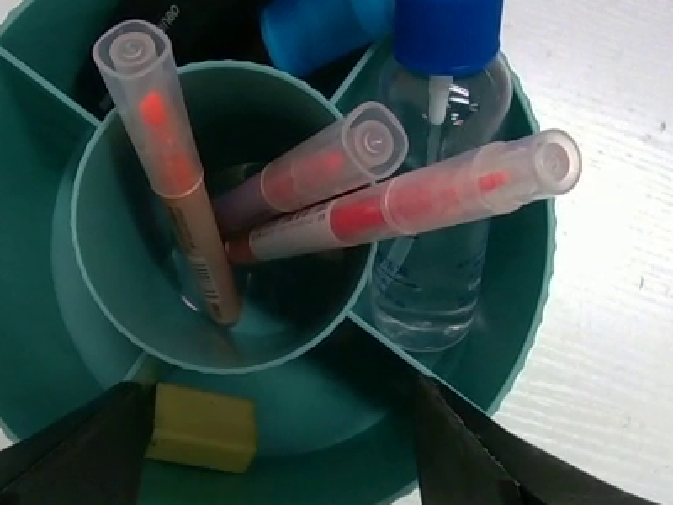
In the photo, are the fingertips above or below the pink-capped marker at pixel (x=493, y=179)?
In the photo, the fingertips are below the pink-capped marker at pixel (x=493, y=179).
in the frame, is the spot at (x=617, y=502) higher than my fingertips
No.
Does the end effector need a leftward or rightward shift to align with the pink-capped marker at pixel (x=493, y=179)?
That's right.
